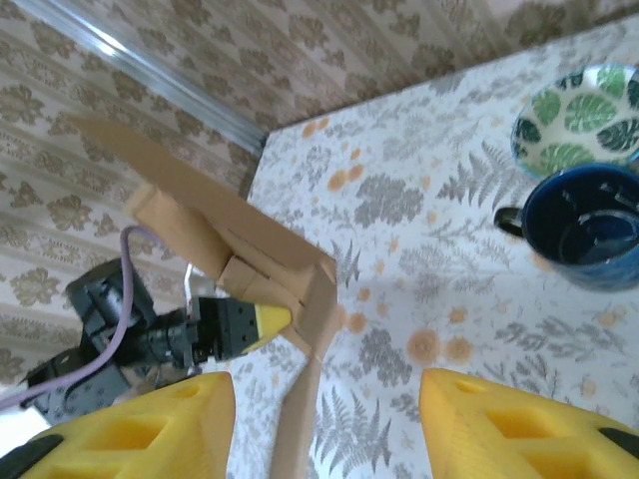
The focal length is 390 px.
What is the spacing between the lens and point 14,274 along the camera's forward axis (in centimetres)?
65.3

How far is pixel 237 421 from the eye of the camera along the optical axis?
24.40 inches

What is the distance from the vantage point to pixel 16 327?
65.6cm

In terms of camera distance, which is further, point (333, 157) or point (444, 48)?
point (333, 157)

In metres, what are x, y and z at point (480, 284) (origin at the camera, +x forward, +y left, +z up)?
(0.425, -0.173, -0.050)

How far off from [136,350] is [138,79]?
0.60m

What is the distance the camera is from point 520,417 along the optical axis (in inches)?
2.83

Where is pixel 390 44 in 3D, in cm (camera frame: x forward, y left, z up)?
(57.1, -10.1, 28.7)

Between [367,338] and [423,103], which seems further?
[423,103]

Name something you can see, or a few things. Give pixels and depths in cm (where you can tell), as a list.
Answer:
- box (250, 249)
- patterned bowl (579, 115): 39.7 cm

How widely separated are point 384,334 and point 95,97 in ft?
2.25

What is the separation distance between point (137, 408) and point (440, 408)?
59 mm

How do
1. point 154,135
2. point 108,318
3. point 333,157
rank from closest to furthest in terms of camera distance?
point 108,318 → point 333,157 → point 154,135

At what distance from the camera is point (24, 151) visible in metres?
0.66

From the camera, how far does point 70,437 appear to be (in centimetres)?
6.3

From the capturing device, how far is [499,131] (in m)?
0.48

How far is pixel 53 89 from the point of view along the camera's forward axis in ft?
2.26

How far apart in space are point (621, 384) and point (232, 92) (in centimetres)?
78.8
